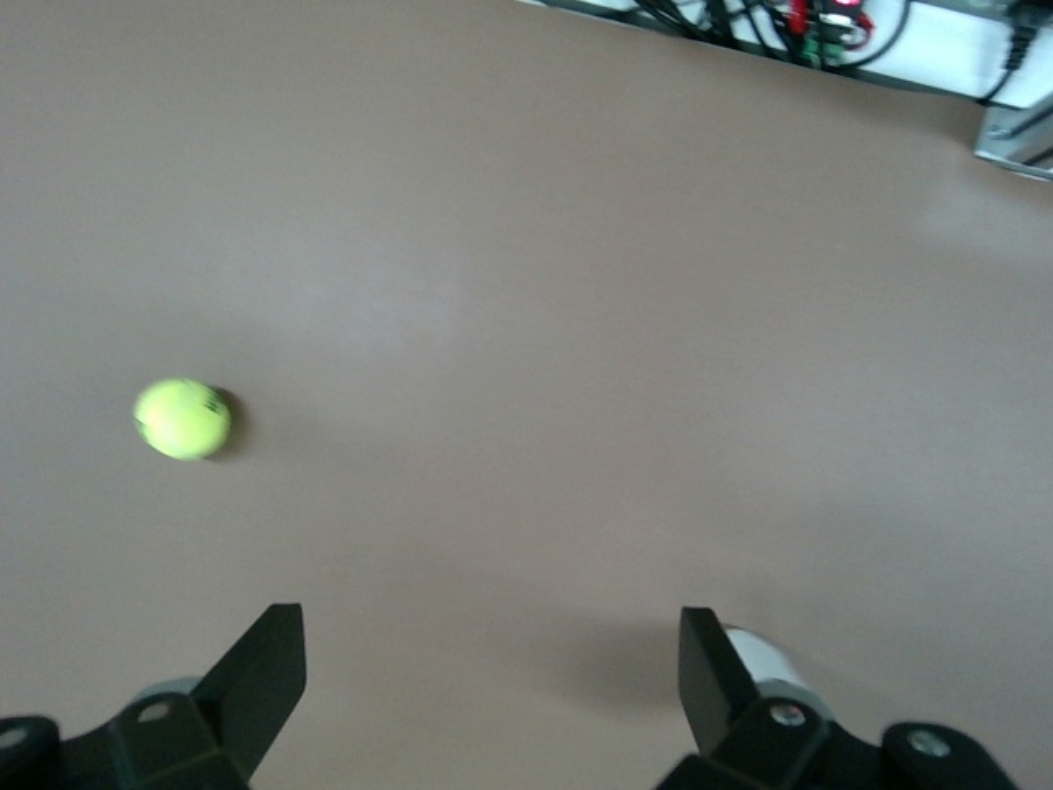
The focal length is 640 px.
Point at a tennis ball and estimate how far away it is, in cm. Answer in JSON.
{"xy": [181, 415], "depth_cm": 53.2}
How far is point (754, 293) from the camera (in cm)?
53.3
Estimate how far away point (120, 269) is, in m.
0.595
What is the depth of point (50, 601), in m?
0.611
